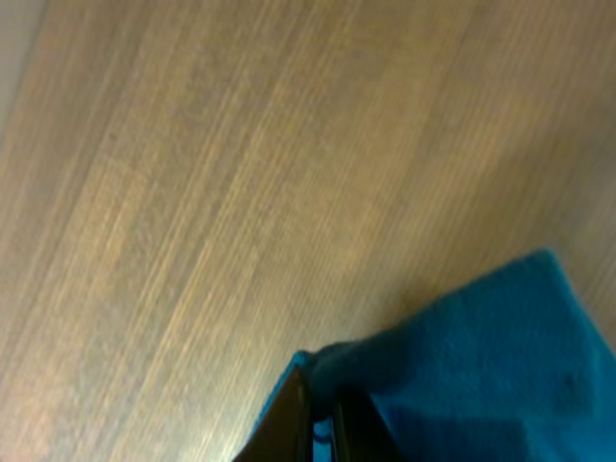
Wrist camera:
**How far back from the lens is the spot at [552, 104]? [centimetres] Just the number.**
13.8

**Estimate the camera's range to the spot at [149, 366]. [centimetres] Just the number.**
23.0

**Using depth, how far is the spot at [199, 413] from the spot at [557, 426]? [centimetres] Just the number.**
15.8

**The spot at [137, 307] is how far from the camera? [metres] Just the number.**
0.240

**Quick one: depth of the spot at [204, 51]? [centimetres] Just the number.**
23.3

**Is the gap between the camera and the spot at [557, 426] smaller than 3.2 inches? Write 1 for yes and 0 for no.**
0

